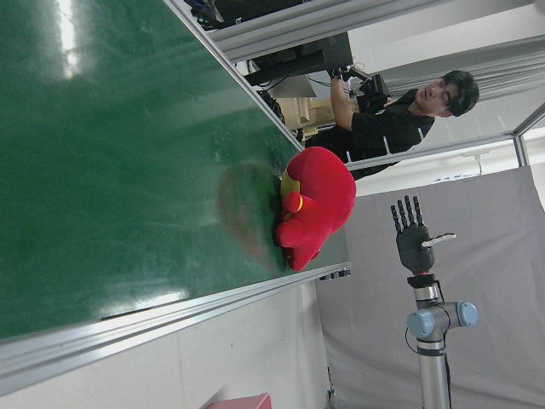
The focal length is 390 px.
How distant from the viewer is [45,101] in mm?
189

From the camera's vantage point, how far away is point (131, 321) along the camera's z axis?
0.22 metres

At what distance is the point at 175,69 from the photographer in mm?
332

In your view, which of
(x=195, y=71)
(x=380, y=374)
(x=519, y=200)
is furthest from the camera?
(x=380, y=374)

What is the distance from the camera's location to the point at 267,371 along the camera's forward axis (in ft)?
3.25

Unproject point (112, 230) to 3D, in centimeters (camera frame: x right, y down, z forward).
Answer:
(-8.9, 1.4, 21.9)

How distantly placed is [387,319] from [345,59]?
3.442ft

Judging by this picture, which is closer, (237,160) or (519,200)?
(237,160)

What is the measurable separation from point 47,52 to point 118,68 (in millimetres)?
59

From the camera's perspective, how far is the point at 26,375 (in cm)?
15.9

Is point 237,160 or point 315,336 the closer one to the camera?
point 237,160

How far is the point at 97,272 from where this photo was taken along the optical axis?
0.663 feet

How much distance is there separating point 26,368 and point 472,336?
1.70 m

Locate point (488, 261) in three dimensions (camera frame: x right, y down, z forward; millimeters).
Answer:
(846, 223, 1547)

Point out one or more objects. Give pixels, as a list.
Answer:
- person (384,128)

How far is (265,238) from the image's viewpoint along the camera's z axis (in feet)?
1.62

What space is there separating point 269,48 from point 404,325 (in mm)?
1348

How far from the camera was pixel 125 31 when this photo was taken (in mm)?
266
